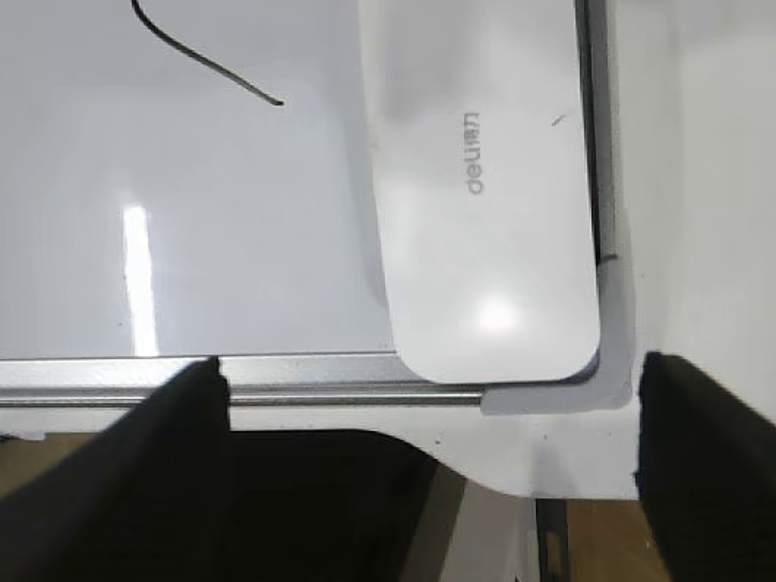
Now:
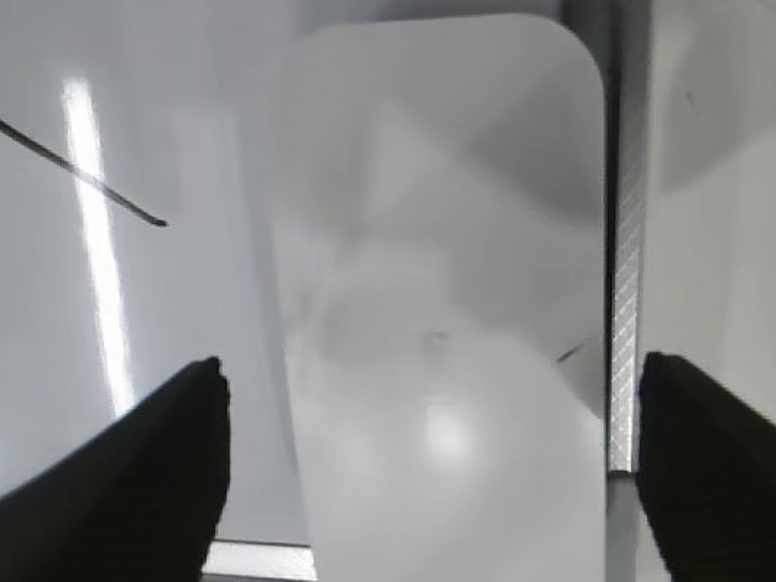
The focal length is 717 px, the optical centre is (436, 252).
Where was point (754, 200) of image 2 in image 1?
[689, 40]
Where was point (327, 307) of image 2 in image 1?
[397, 107]
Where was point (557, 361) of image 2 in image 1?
[551, 125]
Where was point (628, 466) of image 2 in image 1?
[615, 251]
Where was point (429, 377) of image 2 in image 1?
[468, 147]
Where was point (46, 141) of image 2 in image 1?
[201, 51]
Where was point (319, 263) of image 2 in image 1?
[392, 77]
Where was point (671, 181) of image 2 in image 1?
[630, 33]
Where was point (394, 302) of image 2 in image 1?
[442, 97]
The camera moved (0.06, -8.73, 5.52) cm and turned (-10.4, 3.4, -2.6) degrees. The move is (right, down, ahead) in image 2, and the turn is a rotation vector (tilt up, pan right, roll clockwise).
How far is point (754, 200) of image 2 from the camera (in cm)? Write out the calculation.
In image 1: (689, 40)
Lens distortion: small
With the camera's turn undone = (689, 40) rotated by (10.4, -3.4, 2.6) degrees = (671, -93)
Shift in y = -93 - 200 = -293 px
Pixels from centre = -93 - 252 = -345 px
Depth = (focal length * move down - pixels from centre * move ahead) / shift = (717 * (-8.73) - (-345) * 5.52) / (-293) = (-6259.41 - (-1904.4)) / (-293) = -4355.01 / (-293) = 14.9 cm
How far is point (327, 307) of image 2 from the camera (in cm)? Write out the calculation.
In image 1: (397, 107)
Lens distortion: small
With the camera's turn undone = (397, 107) rotated by (10.4, -3.4, 2.6) degrees = (361, -39)
Shift in y = -39 - 307 = -346 px
Pixels from centre = -39 - 252 = -291 px
Depth = (focal length * move down - pixels from centre * move ahead) / shift = (717 * (-8.73) - (-291) * 5.52) / (-346) = (-6259.41 - (-1606.32)) / (-346) = -4653.09 / (-346) = 13.4 cm
